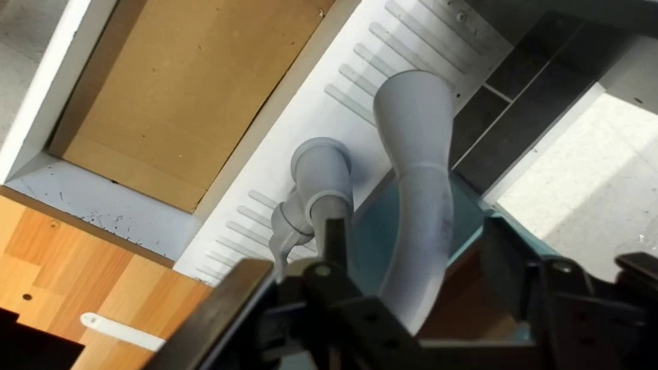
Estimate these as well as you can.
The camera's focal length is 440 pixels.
<question>What depth does the camera see point (604, 204) at (centimetres)?</question>
<answer>111.9</answer>
<question>Find the distance between point (124, 75) and the camera. (in centimetres)</question>
<answer>40.7</answer>
<question>What's the depth to point (630, 118) (centimetres)?</question>
<answer>101.8</answer>
<question>Work out how far point (358, 161) is from the camera's viewpoint. (in centimetres)</question>
<answer>36.7</answer>
<question>Along the viewing direction, how far away is point (160, 135) (centimetres)?</question>
<answer>44.0</answer>
<question>Point (616, 232) and point (191, 71): which is further from the camera?</question>
<answer>point (616, 232)</answer>
<question>Now find how far point (616, 232) is from point (630, 118). (in centimetres)</question>
<answer>33.2</answer>
